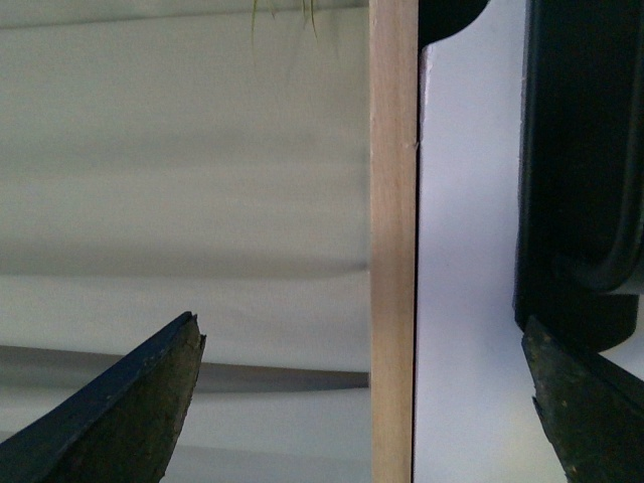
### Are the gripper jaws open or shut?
The gripper jaws are open.

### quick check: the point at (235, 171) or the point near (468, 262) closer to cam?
The point near (468, 262)

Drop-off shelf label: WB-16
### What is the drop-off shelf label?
The drop-off shelf label is WB-16.

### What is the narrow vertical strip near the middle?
It is a strip of light brown wood.

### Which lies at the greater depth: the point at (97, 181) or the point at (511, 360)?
The point at (97, 181)

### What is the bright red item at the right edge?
It's black, not red.

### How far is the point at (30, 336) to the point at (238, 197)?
Around 9.7 inches

